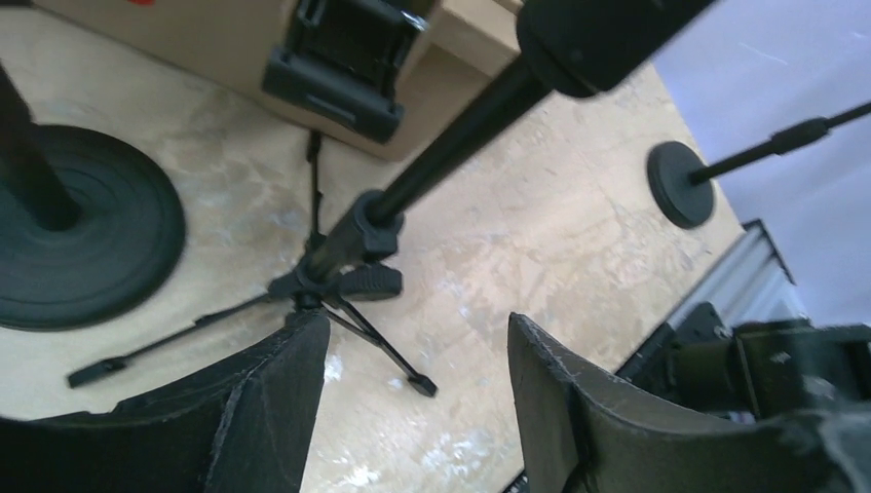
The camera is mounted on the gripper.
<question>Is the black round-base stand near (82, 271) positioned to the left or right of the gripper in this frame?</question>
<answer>left</answer>
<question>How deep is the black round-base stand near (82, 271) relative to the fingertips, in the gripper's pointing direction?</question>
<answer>2.3 inches</answer>
